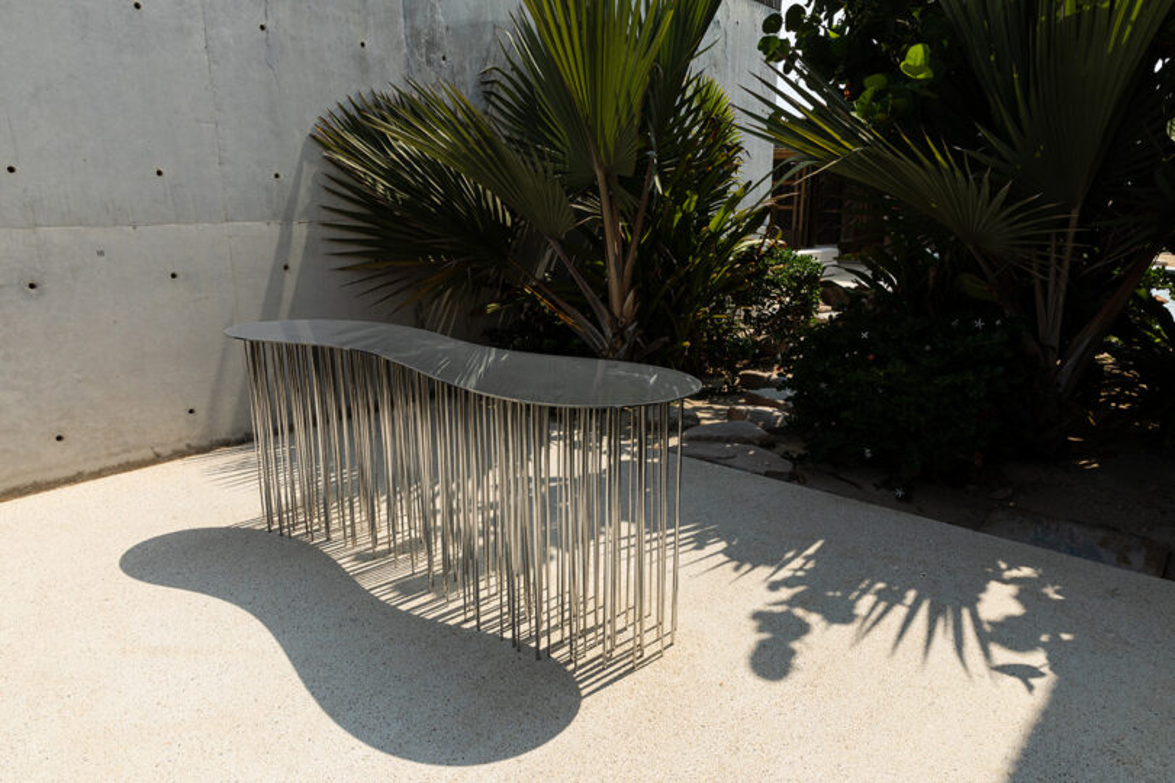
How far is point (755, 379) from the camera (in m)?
5.062
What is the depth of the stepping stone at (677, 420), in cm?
431.6
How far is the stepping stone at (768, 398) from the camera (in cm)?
467.6
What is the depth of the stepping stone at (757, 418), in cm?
421.5
